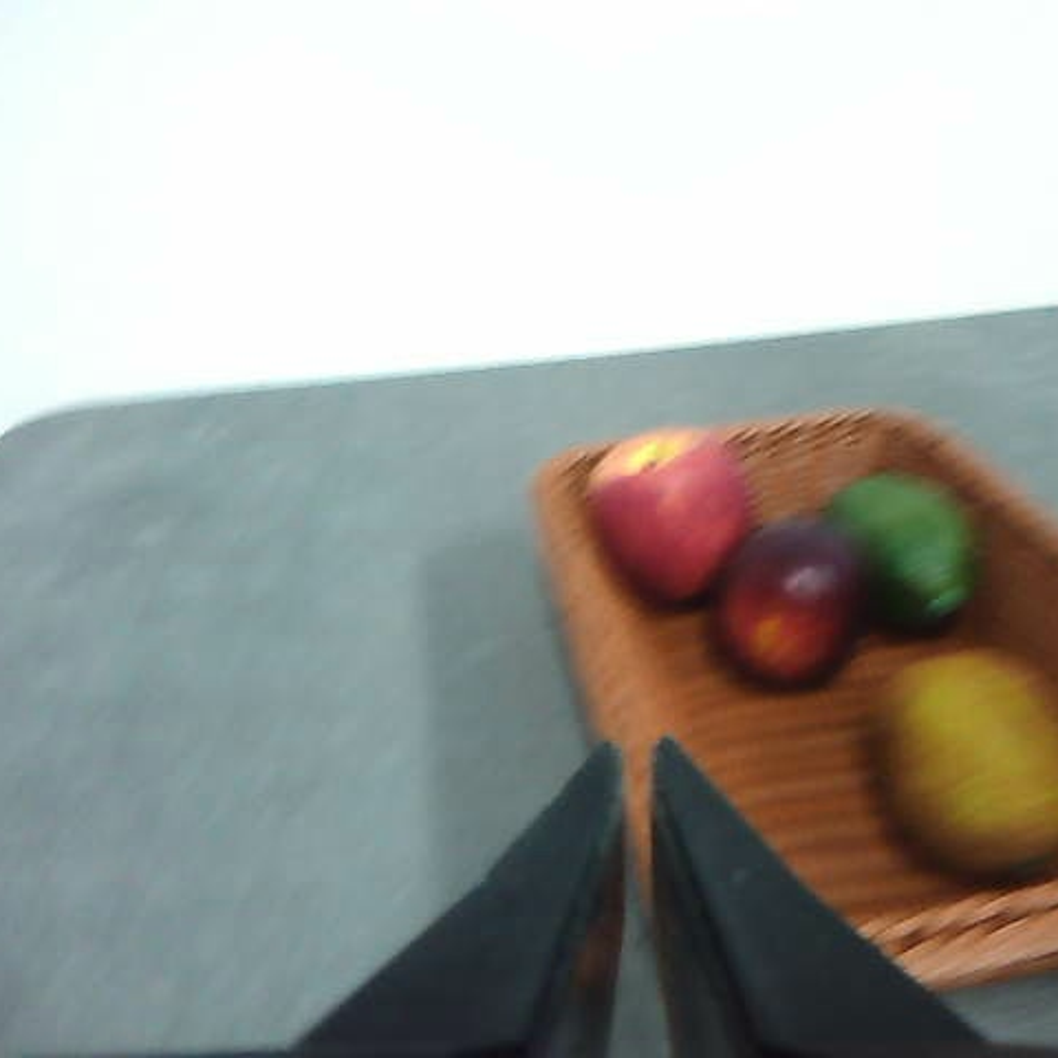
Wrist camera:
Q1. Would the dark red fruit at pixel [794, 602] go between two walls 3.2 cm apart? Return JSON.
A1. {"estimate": false}

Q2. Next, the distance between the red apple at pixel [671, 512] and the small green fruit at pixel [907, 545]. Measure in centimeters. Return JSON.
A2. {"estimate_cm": 9.3}

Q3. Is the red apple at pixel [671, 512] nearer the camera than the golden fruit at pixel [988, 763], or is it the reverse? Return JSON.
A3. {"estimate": "golden fruit"}

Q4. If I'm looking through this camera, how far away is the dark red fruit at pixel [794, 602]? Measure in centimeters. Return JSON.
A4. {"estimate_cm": 35.9}

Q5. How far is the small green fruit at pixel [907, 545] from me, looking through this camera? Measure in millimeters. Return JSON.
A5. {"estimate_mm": 389}

